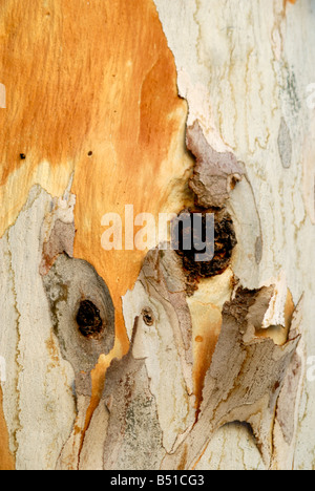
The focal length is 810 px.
For this image, determine the depth of the peeling bark strip near [240, 383]. A rough figure will do. Write numbers in words.
Fifty-five centimetres

What distance is the round bark knot near [219, 248] from the camera at? A rough figure will do. Write numbers in words.
Fifty-four centimetres

Can you tell how far the surface at [59, 40] is from the camera? A rough figure will do. Write numbers in words.
Fifty-three centimetres

